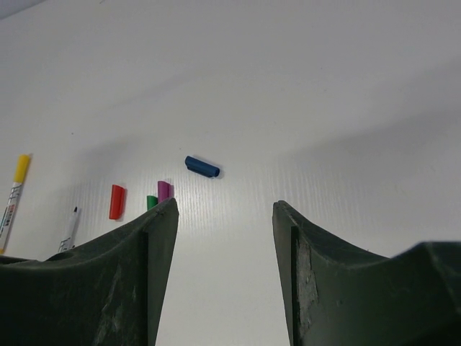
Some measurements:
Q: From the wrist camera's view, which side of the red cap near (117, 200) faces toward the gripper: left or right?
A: right
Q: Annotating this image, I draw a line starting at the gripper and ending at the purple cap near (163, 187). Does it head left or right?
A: left
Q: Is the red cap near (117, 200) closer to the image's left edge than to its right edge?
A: yes
